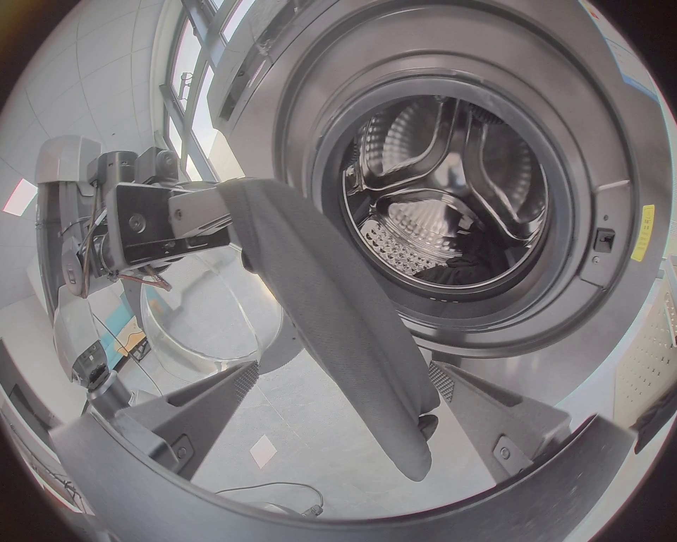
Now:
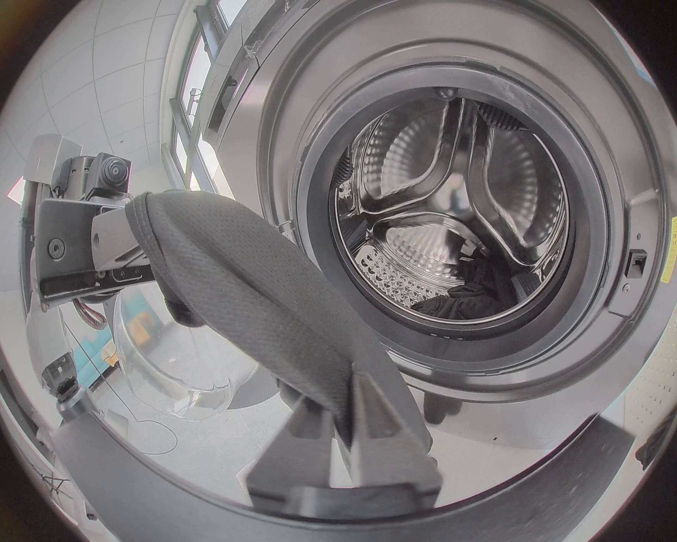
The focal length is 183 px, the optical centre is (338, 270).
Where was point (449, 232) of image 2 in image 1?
[447, 207]
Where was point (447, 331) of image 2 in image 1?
[445, 295]
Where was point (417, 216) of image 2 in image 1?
[417, 192]
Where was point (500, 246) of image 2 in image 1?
[494, 221]
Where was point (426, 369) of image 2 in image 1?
[430, 329]
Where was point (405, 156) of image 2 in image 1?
[405, 134]
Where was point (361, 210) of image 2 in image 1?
[364, 186]
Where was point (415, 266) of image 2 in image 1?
[416, 239]
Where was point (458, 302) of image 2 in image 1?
[455, 271]
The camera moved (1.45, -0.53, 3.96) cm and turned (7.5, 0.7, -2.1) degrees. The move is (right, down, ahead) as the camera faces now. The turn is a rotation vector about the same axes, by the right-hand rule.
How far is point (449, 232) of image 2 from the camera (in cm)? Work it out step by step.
Same point in image 1: (447, 207)
Lens distortion: too large to triangulate
Depth by eye ≈ 40.9 cm
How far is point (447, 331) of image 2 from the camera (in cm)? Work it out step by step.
Same point in image 1: (445, 295)
Lens distortion: too large to triangulate
Depth by eye ≈ 25.1 cm
